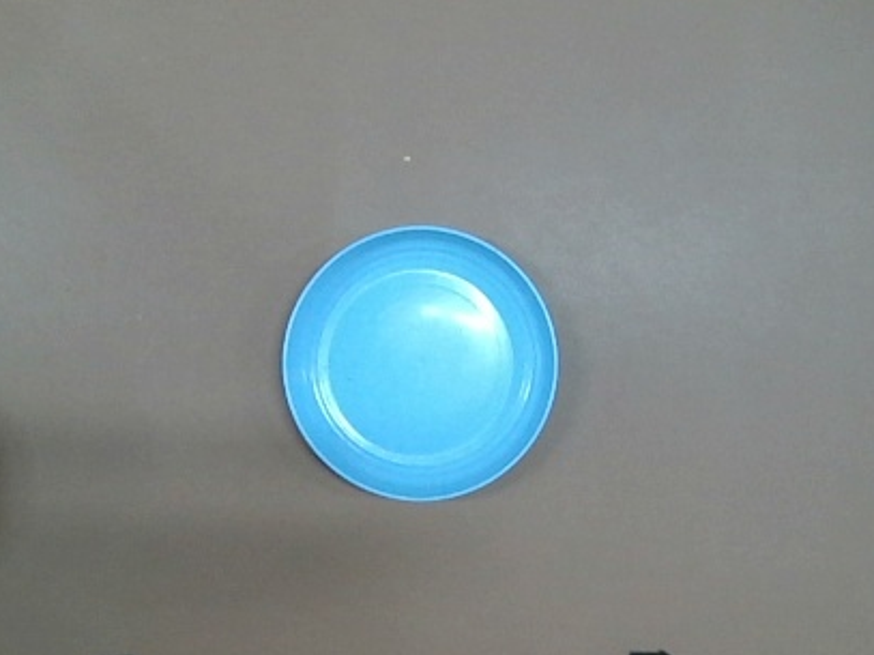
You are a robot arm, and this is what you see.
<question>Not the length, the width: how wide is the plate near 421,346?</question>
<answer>around 19.6cm</answer>
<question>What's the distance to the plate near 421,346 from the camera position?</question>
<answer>around 61.1cm</answer>
